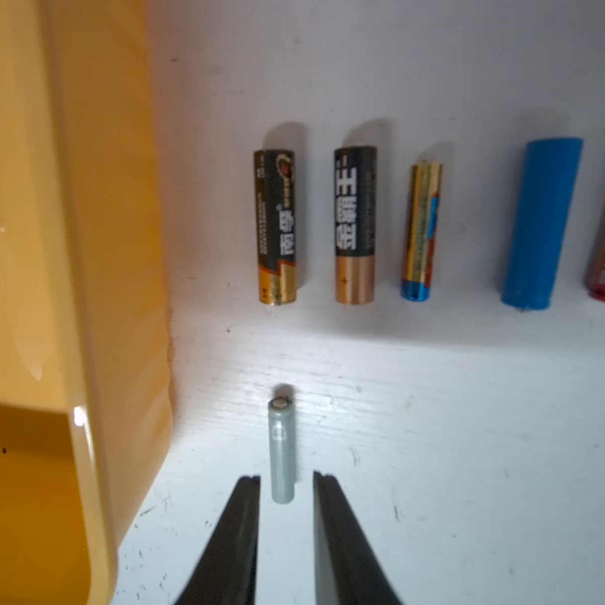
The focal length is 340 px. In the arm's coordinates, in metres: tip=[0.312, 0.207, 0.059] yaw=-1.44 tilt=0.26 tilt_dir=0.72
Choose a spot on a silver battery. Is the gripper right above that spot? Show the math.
Silver battery: at (282, 451)
Where the gripper would land: (298, 407)
Offset right in the picture ≈ -0.005 m
Offset up in the picture ≈ -0.016 m
Picture right, in the arm's axes = (cos(yaw), sin(yaw)) = (cos(-1.44), sin(-1.44)) = (0.130, -0.991)
Picture up, in the arm's axes = (-sin(yaw), cos(yaw)) = (0.991, 0.130)
Move = offset right × picture right + offset up × picture up = -0.005 × (0.130, -0.991) + (-0.016) × (0.991, 0.130) = (-0.017, 0.003) m
New position = tip + move = (0.312, 0.207) + (-0.017, 0.003) = (0.295, 0.210) m
Distance to move = √((-0.017)² + 0.003²) = 0.017 m
Lined up (within 0.02 m)? 0.017 < 0.02, so yes
